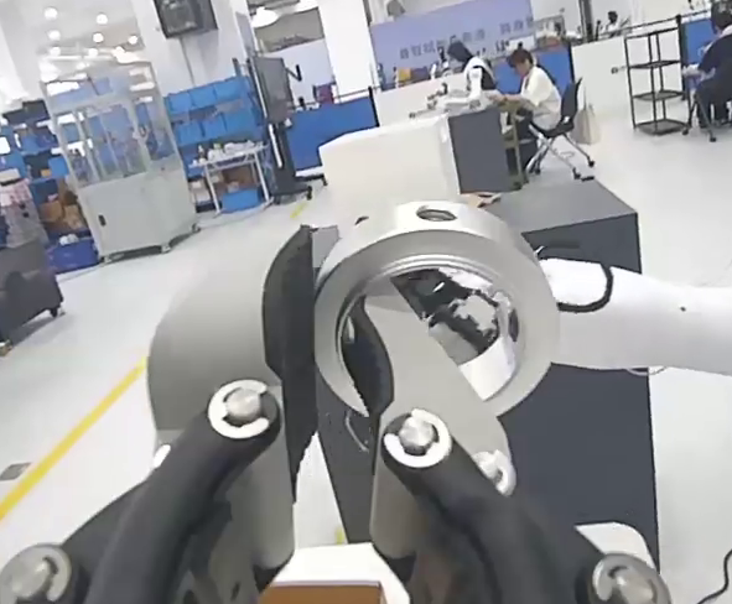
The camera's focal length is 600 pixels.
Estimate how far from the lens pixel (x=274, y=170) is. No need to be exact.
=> Around 686 cm.
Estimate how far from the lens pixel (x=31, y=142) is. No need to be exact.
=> Around 622 cm.
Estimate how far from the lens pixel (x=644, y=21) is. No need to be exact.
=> Around 669 cm.
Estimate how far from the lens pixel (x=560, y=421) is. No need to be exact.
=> Around 131 cm.
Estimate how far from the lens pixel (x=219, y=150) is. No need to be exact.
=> Around 661 cm.
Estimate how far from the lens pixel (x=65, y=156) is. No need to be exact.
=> Around 591 cm.
